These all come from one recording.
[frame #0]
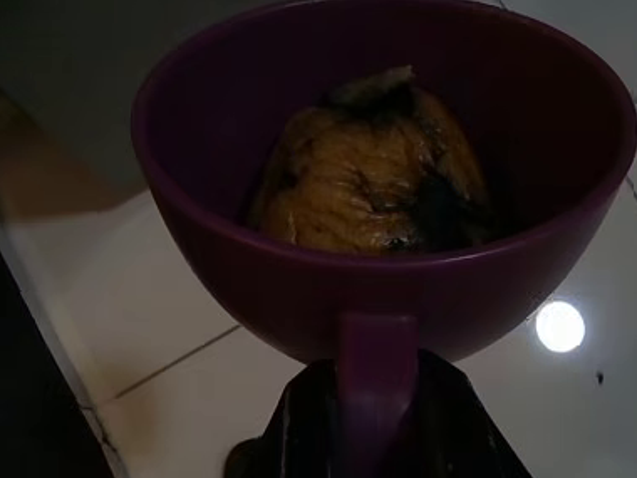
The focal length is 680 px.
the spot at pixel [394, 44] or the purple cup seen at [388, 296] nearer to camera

the purple cup seen at [388, 296]

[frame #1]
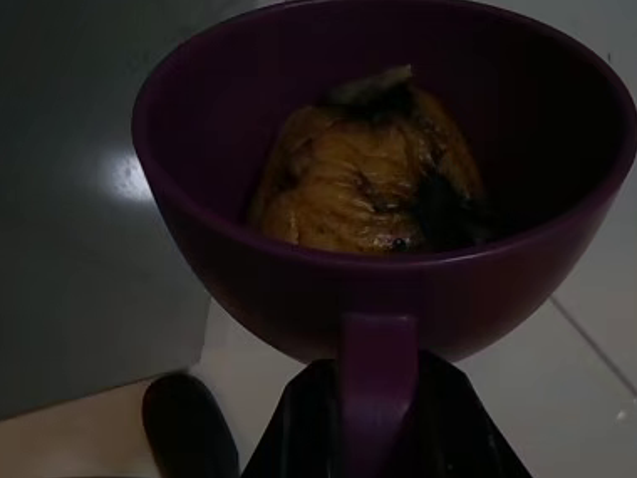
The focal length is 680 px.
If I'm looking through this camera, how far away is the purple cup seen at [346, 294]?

3.8 inches

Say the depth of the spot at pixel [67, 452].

23.2 inches

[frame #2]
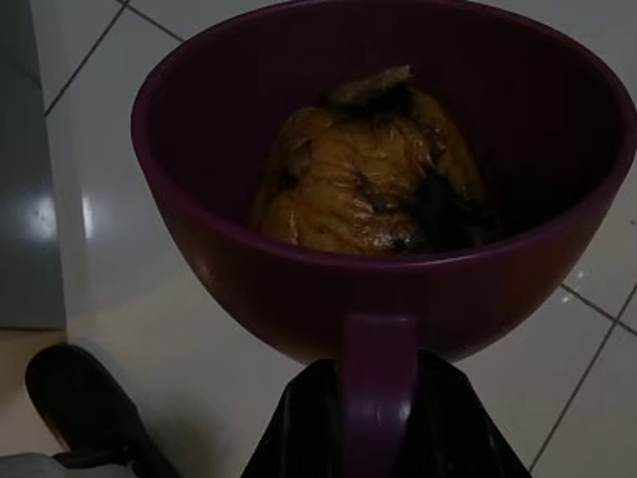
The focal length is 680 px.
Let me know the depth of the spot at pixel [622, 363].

25.9 inches

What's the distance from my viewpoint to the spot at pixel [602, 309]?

25.9 inches

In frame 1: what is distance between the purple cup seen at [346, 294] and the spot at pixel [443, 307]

0.6 inches

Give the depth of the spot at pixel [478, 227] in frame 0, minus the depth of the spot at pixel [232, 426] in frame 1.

-18.4 inches

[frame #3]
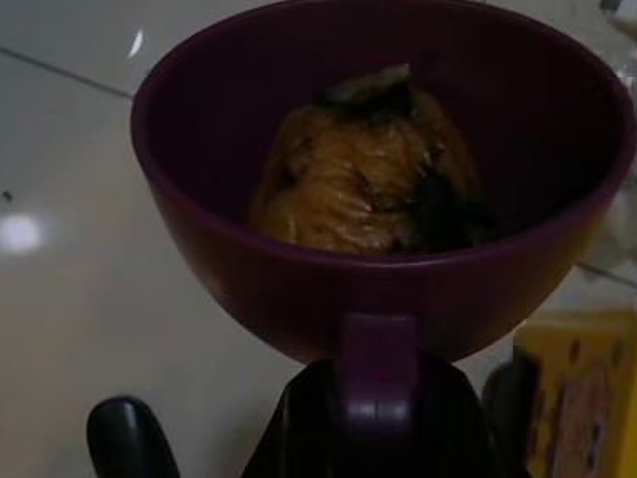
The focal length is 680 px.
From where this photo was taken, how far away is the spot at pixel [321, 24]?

6.3 inches

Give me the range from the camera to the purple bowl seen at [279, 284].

4.0 inches

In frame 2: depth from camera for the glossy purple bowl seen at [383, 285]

3.6 inches

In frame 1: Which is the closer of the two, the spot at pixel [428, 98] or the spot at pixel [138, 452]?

the spot at pixel [428, 98]

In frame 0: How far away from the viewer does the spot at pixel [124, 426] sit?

24.5 inches

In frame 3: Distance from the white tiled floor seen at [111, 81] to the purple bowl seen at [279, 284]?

23.1 inches

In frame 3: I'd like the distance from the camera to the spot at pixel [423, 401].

3.6 inches

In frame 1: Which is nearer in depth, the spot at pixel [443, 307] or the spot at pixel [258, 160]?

the spot at pixel [443, 307]

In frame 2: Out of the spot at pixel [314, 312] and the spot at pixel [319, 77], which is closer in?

the spot at pixel [314, 312]

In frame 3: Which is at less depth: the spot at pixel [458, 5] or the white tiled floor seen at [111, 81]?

the spot at pixel [458, 5]

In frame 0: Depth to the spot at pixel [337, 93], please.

5.9 inches

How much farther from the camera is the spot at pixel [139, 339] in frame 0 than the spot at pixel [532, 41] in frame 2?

19.1 inches

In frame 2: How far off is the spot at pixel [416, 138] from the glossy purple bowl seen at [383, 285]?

2.6 inches

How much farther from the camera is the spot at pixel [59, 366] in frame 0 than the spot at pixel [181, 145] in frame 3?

19.4 inches

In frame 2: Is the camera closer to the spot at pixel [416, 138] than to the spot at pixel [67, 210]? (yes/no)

yes

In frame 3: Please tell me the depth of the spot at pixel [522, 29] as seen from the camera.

5.8 inches

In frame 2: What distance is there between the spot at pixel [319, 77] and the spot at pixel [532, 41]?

2.0 inches

